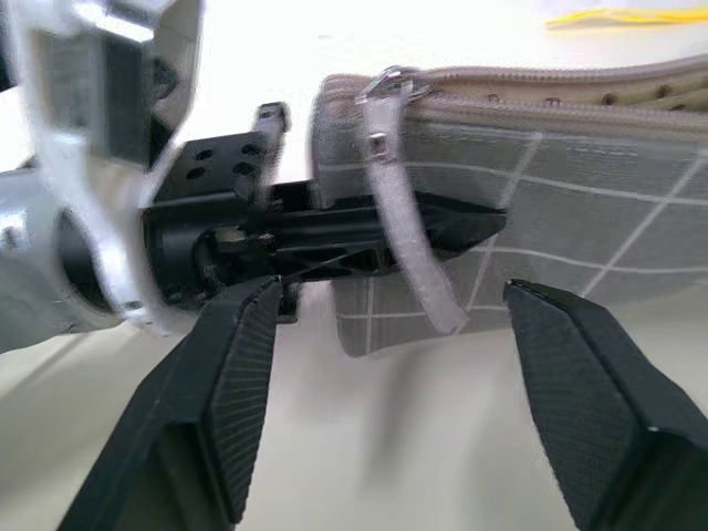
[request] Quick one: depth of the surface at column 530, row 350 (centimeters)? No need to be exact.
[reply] I'd say 9 cm.
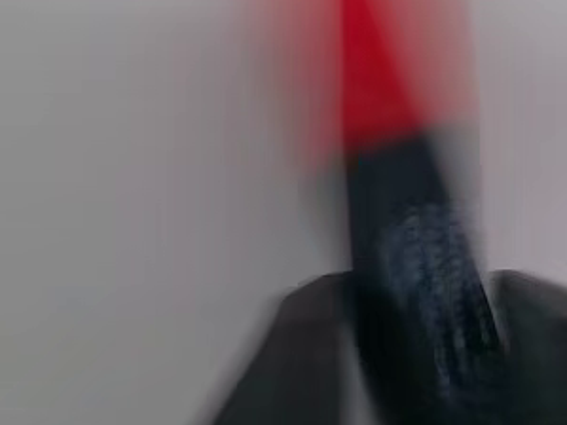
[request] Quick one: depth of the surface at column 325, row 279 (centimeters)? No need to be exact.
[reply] I'd say 9 cm.
